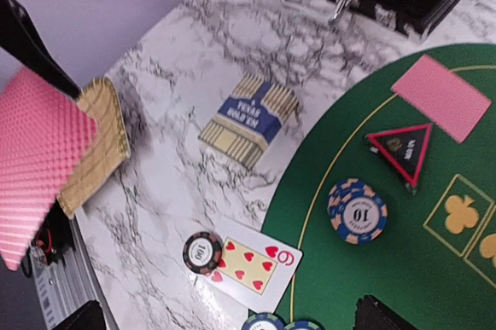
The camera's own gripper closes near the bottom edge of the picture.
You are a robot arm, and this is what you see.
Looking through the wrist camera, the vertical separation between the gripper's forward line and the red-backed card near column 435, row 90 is 5.8 cm up.
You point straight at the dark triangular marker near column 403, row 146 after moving 14.6 cm to the right and 1.2 cm up.
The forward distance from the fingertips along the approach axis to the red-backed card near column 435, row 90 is 17.7 cm.
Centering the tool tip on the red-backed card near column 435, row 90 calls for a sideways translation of 20.0 cm to the right.
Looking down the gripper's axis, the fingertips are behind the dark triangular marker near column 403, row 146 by 14.2 cm.
